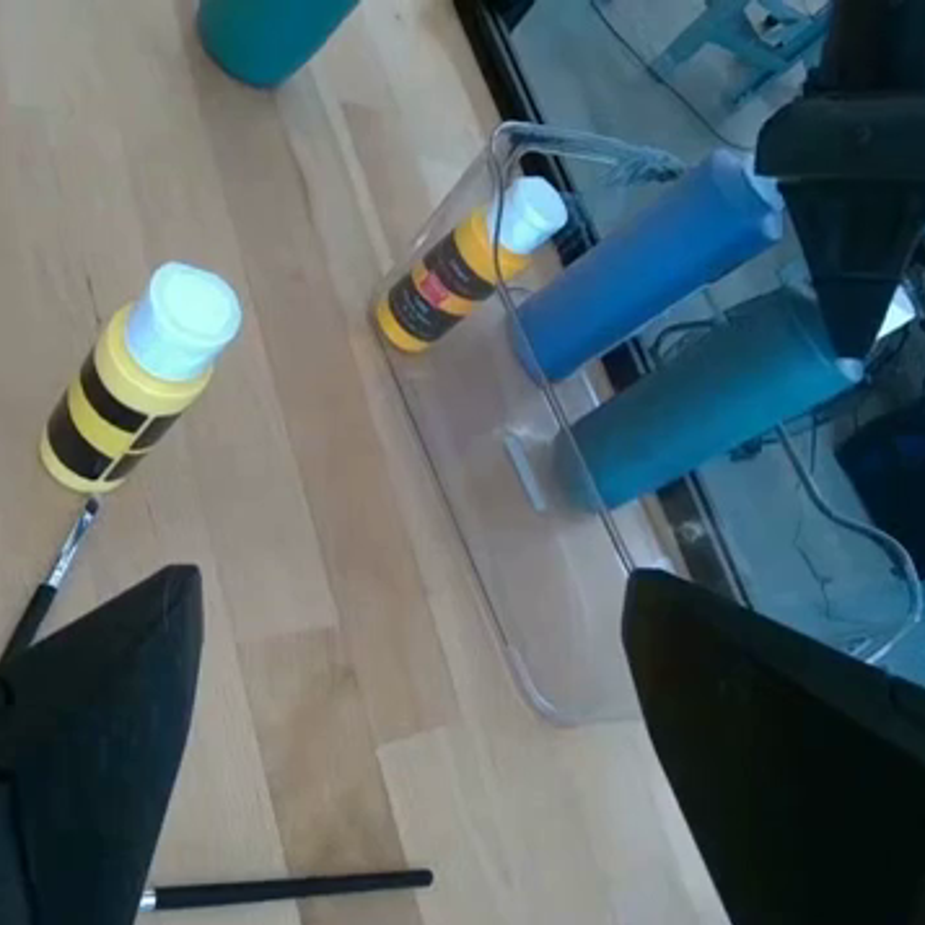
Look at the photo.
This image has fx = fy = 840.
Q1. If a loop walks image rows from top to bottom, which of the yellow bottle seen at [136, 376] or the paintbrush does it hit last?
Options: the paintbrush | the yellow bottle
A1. the paintbrush

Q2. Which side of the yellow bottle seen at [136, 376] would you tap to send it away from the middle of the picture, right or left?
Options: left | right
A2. right

